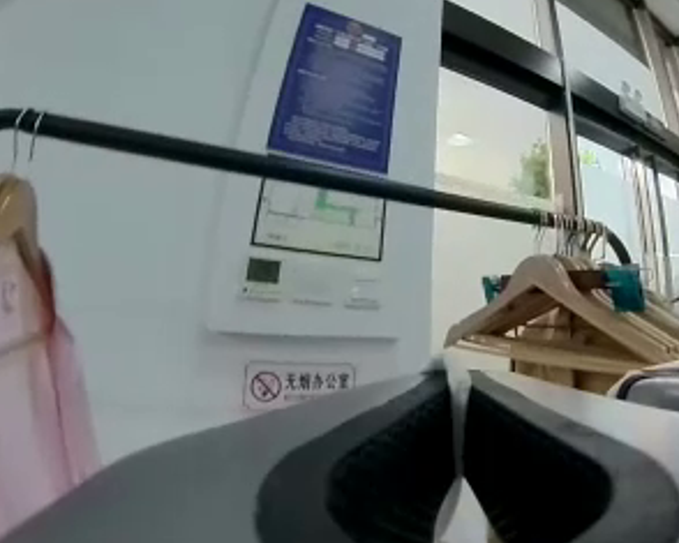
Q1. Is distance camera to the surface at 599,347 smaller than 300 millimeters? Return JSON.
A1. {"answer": false}

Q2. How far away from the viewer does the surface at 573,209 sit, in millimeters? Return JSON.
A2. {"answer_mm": 1376}

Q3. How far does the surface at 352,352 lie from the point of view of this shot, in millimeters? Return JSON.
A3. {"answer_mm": 841}

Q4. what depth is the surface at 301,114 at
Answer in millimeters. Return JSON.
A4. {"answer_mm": 807}

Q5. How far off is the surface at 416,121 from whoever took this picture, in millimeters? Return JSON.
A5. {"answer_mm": 888}

